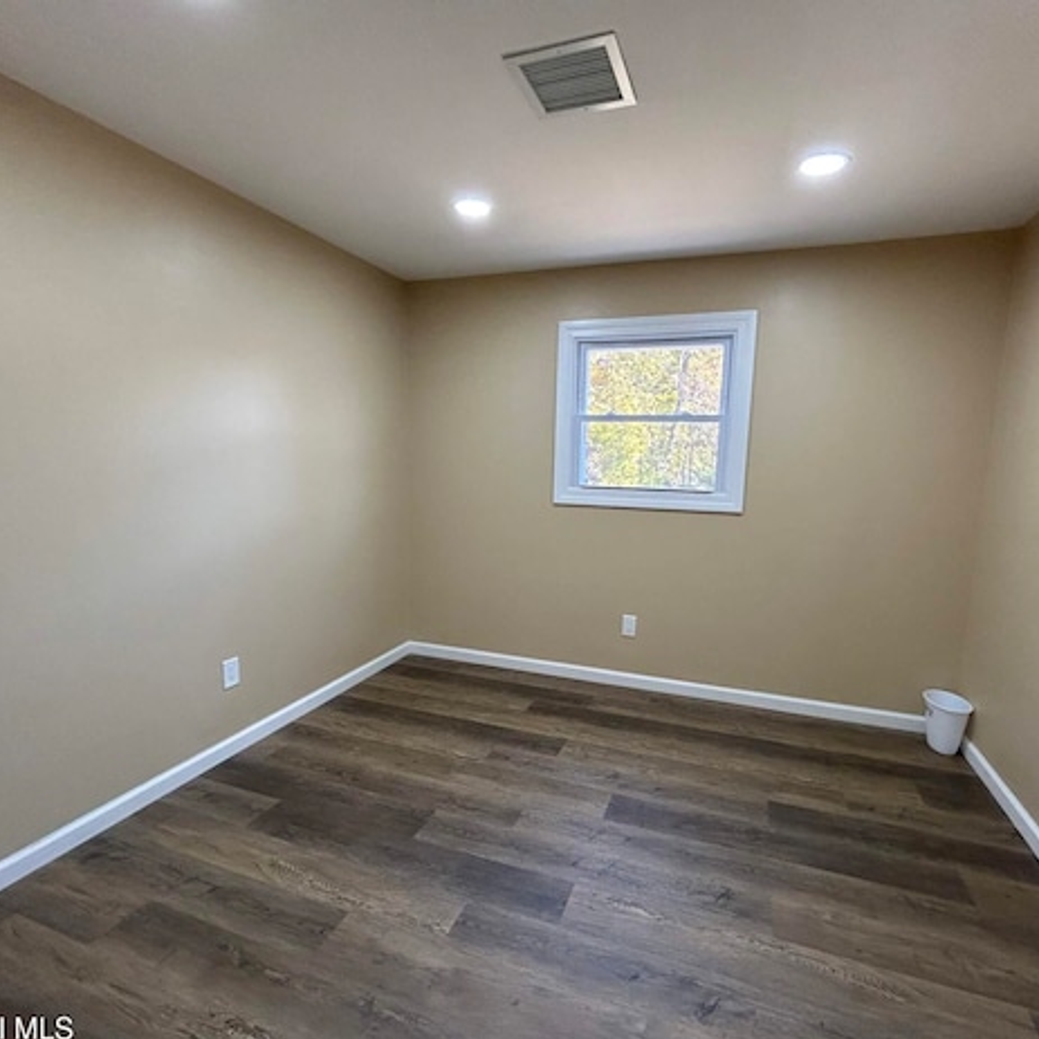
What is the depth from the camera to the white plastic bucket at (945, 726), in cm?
275.1
